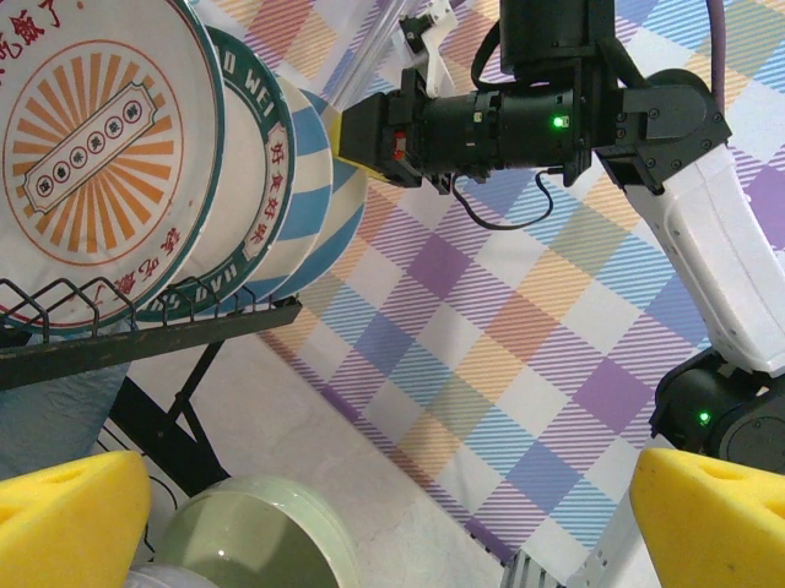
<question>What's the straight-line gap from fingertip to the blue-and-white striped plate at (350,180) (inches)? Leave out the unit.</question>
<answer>12.6</answer>
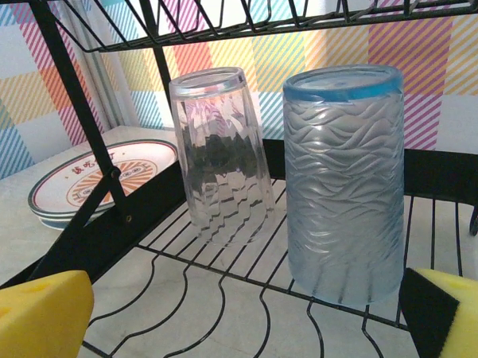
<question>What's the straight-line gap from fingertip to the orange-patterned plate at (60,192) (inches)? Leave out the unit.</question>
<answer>16.3</answer>
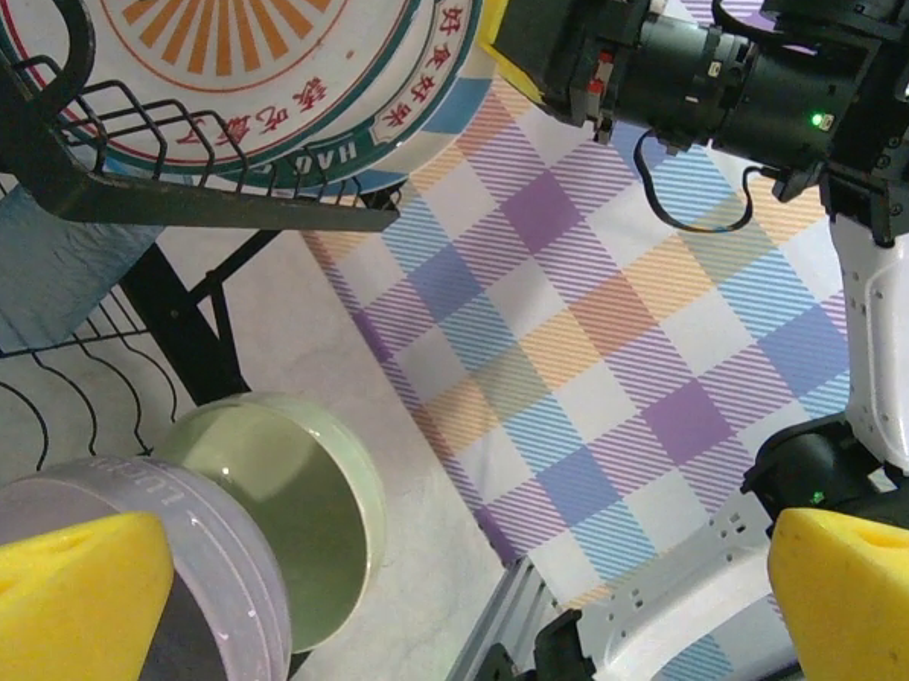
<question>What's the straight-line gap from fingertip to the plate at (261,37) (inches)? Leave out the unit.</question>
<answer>8.9</answer>
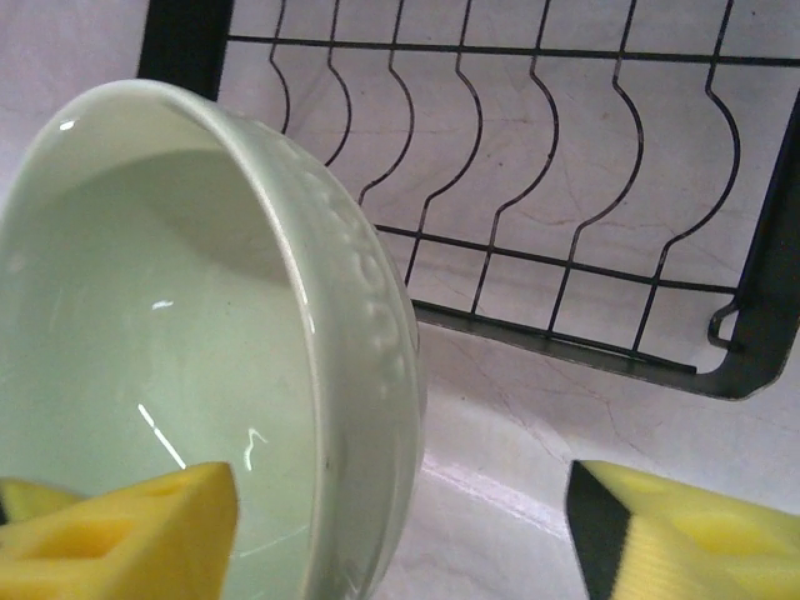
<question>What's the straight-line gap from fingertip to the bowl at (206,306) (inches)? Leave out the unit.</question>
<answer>3.9</answer>
